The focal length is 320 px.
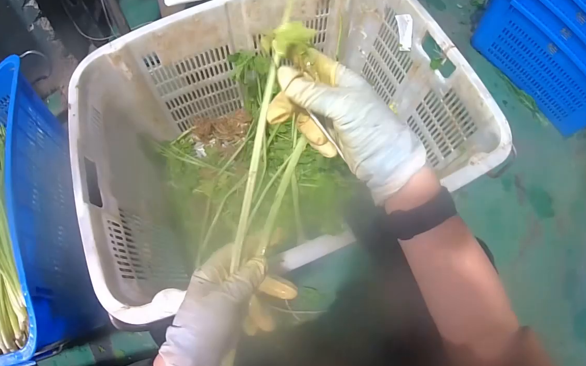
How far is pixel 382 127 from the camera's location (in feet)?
0.76

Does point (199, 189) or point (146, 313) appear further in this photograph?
point (199, 189)

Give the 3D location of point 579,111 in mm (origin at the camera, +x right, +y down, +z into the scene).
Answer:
(964, -249, 738)

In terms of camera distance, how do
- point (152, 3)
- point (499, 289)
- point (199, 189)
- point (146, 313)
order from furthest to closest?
point (152, 3) → point (199, 189) → point (146, 313) → point (499, 289)

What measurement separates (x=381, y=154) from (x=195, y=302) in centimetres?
20.2

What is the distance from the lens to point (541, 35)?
0.69 meters

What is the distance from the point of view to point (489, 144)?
18.31 inches

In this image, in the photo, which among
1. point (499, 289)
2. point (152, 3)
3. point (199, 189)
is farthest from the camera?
point (152, 3)

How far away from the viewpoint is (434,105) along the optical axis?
597 mm

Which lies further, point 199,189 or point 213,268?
point 199,189

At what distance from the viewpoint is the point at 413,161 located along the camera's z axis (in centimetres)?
23.9

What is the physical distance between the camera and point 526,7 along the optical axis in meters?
0.66

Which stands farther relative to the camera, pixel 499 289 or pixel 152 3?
pixel 152 3

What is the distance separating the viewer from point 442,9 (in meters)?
1.01

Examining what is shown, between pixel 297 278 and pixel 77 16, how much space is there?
3.479ft

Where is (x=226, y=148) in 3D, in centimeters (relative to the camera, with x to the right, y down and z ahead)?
(-17.0, -8.6, 80.2)

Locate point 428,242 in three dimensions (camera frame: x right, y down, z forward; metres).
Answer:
(0.113, 0.051, 0.249)

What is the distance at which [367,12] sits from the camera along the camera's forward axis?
64.9 centimetres

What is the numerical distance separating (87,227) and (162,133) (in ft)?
1.36

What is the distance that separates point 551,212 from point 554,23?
1.968 feet

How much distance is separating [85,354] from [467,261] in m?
0.96

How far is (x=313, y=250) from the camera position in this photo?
1.243 ft

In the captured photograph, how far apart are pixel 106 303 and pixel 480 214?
888 mm
